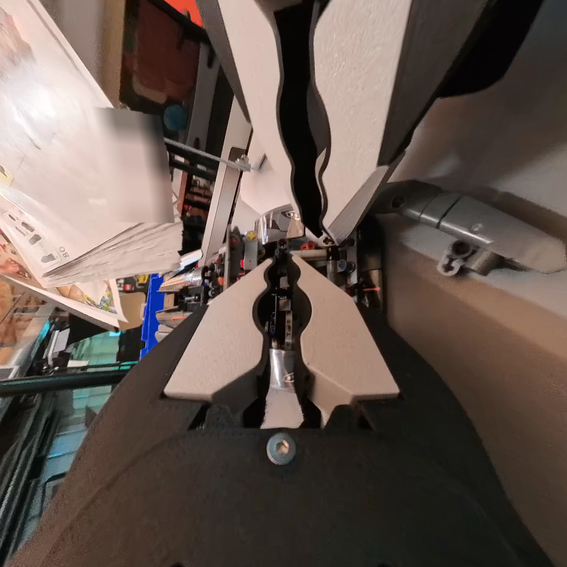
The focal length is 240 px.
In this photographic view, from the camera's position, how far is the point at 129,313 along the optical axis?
1.85 meters

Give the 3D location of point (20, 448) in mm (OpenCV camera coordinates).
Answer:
(-4673, 2925, 4227)

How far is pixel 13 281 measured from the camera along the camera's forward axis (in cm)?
30.8

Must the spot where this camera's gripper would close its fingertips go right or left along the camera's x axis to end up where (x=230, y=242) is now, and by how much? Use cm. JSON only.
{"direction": "left", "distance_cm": 3.2}

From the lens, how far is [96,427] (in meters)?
0.06

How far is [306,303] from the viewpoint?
0.319ft

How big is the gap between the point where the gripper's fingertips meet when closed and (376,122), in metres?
0.09

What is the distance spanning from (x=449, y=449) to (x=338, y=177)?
3.38 inches

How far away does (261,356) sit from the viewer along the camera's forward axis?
73mm

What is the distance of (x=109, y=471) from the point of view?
1.93 inches

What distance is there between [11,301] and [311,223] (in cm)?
731.9

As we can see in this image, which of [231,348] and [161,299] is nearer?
[231,348]

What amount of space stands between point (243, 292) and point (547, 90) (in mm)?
138

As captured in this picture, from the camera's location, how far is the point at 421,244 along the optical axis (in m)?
0.12

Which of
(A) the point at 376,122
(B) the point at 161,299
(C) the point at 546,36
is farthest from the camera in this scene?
(B) the point at 161,299

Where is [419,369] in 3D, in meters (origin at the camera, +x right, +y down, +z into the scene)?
(0.040, 0.025, 0.070)

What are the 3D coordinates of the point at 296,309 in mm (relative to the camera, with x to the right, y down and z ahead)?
(6, 12, 106)

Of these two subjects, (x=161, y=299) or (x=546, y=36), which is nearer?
(x=546, y=36)

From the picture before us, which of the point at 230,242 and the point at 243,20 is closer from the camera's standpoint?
the point at 243,20

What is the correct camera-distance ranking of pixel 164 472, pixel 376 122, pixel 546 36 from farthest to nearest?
pixel 546 36
pixel 376 122
pixel 164 472

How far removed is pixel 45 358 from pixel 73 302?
204.8 cm

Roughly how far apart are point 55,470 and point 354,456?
714.5 cm

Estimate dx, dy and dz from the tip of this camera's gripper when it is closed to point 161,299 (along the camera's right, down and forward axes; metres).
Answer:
(-0.206, 0.042, 0.250)

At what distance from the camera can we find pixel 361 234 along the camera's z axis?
5.69 inches

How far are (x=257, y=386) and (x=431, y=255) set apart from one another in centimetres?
10.4

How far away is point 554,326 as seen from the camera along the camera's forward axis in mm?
81

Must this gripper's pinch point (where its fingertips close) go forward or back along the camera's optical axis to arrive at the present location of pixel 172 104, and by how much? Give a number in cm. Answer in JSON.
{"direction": "forward", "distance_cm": 81.3}
